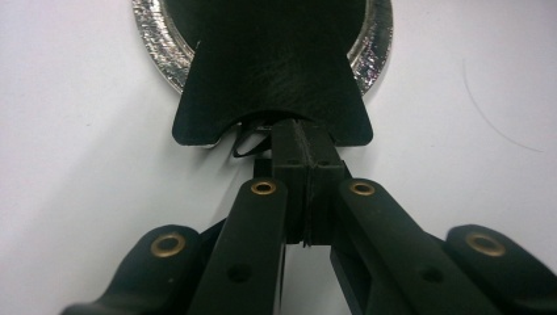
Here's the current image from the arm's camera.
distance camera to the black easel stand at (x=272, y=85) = 10.1 cm.
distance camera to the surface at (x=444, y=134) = 12.3 cm.
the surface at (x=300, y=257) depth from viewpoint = 9.7 cm.
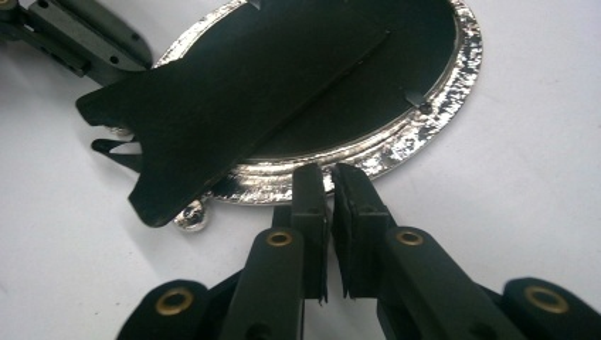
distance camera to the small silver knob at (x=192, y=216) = 10.6 cm.
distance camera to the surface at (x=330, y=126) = 11.1 cm.
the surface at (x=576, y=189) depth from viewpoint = 11.7 cm.
